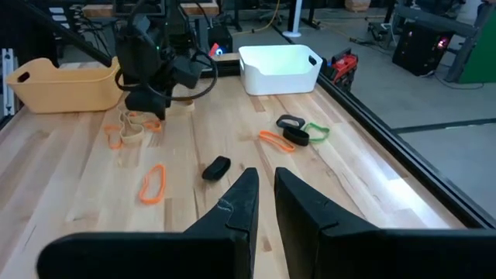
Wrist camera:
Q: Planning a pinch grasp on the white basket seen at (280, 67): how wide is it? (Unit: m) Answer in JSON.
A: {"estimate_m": 0.192}
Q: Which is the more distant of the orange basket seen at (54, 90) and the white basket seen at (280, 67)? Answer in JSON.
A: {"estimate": "white basket"}
